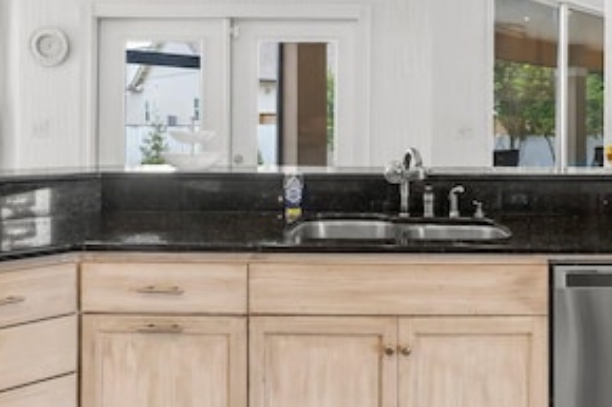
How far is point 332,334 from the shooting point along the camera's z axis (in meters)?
2.12

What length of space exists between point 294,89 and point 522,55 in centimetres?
189

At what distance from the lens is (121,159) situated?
5385 millimetres

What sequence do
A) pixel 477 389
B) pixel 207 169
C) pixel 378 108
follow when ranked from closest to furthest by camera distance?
pixel 477 389
pixel 207 169
pixel 378 108

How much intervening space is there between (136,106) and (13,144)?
98 centimetres

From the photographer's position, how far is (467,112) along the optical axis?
5081 millimetres

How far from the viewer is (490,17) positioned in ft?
16.9

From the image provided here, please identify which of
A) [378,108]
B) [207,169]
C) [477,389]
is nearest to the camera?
[477,389]

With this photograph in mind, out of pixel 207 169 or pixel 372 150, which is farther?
pixel 372 150

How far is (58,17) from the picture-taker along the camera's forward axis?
17.1 feet

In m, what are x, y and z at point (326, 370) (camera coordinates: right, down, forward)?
(0.07, 0.48, 2.13)

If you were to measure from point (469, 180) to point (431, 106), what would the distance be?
2.19m

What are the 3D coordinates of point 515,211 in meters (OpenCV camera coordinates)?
(0.83, 0.03, 2.72)

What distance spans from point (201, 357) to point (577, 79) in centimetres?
480

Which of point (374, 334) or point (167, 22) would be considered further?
point (167, 22)

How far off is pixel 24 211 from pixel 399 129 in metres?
2.81

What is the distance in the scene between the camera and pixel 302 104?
201 inches

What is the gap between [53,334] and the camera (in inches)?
85.7

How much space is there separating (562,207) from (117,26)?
145 inches

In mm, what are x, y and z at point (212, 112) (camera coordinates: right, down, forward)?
(-658, -665, 5208)

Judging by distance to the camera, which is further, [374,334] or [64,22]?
[64,22]

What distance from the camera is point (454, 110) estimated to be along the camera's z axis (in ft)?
16.4

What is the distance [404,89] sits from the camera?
4.85 meters
